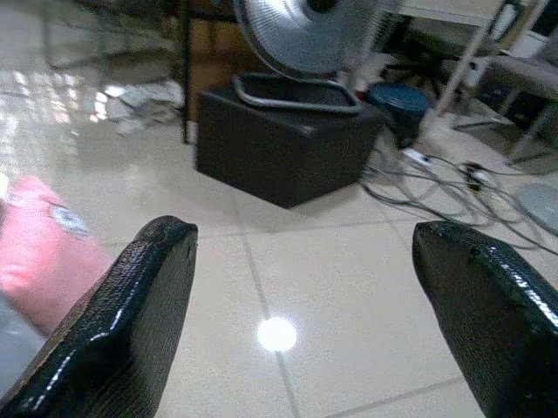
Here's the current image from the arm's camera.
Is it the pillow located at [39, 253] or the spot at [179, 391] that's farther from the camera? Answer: the spot at [179, 391]
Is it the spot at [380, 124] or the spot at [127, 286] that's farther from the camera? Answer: the spot at [380, 124]
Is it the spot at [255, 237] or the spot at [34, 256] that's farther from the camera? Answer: the spot at [255, 237]
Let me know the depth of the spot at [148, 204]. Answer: 103.9 centimeters
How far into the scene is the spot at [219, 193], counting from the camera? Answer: 112.6 centimeters
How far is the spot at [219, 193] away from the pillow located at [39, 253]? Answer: 64.4 centimeters
